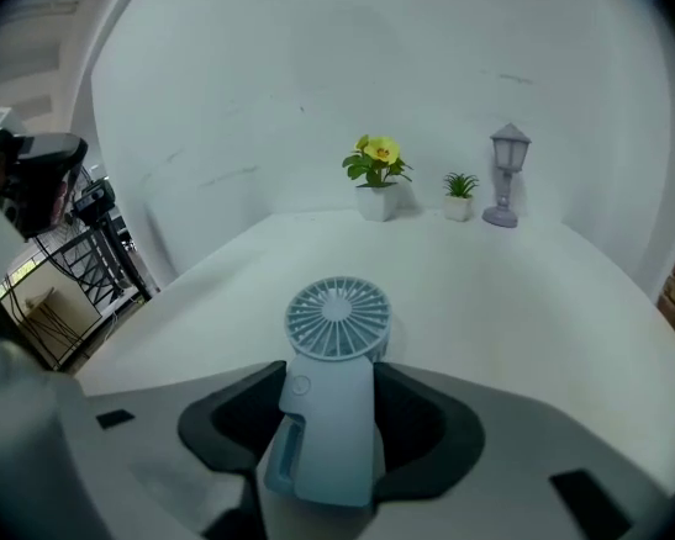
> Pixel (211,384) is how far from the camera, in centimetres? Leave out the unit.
6.4
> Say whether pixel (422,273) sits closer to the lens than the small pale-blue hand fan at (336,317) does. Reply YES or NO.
NO
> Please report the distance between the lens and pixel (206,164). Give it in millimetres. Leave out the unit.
480
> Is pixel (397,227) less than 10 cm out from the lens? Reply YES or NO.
NO
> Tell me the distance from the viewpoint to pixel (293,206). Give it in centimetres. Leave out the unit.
49.2
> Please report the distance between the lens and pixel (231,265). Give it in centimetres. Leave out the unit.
28.5
